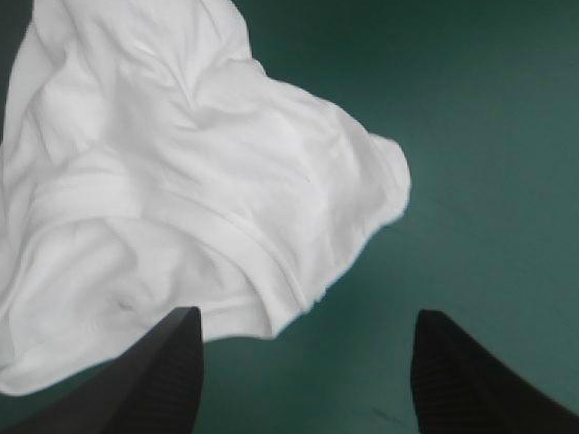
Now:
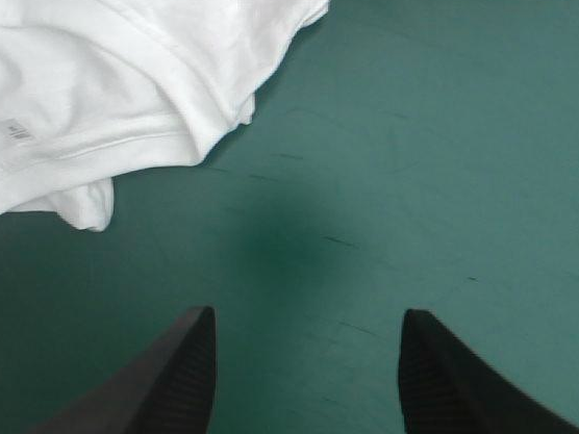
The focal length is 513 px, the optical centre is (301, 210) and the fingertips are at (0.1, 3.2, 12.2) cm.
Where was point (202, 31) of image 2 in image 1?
[289, 230]
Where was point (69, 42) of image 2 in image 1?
[178, 235]
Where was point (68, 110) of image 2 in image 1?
[168, 289]
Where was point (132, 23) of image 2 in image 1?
[232, 223]
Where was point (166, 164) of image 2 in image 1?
[242, 334]
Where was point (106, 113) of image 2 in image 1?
[200, 295]
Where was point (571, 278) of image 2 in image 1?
out of view
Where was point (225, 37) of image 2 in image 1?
[309, 234]
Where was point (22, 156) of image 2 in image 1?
[123, 321]
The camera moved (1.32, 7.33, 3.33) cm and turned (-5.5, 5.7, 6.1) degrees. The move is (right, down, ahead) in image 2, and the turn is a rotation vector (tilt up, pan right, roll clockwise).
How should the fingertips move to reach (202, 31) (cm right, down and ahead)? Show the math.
Match in image 1: (289, 230)
Lens distortion: small
With the camera's turn undone = (289, 230) rotated by (5.5, -5.7, -6.1) degrees = (237, 185)
Shift in y = 185 - 31 = 154 px
Pixels from centre = 185 - 210 = -25 px
Depth = (focal length × move down - pixels from centre × move ahead) / shift = (513 × 7.33 - (-25) × 3.33) / 154 = (3760.29 - (-83.25)) / 154 = 3843.54 / 154 = 25.0 cm
Right of the camera = (x - centre x) × depth / focal length = (202 - 301) × 25.0 / 513 = -4.8 cm
Down from the camera = (y - centre y) × depth / focal length = (31 - 210) × 25.0 / 513 = -8.7 cm
From the fingertips = (right, down, depth) - fingertips = (-4.8, -8.7, 25.0) - (0.1, 3.2, 12.2) = (-4.9, -11.9, 12.8) cm
Between the fingers? no
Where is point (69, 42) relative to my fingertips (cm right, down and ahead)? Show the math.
Match in image 1: (178, 235)
Lens distortion: small
With the camera's turn undone = (178, 235) rotated by (5.5, -5.7, -6.1) degrees = (124, 202)
Shift in y = 202 - 42 = 160 px
Pixels from centre = 202 - 210 = -8 px
Depth = (focal length × move down - pixels from centre × move ahead) / shift = (513 × 7.33 - (-8) × 3.33) / 160 = (3760.29 - (-26.64)) / 160 = 3786.93 / 160 = 23.7 cm
Right of the camera = (x - centre x) × depth / focal length = (69 - 301) × 23.7 / 513 = -10.7 cm
Down from the camera = (y - centre y) × depth / focal length = (42 - 210) × 23.7 / 513 = -7.8 cm
From the fingertips = (right, down, depth) - fingertips = (-10.7, -7.8, 23.7) - (0.1, 3.2, 12.2) = (-10.8, -11.0, 11.5) cm
Between the fingers? no
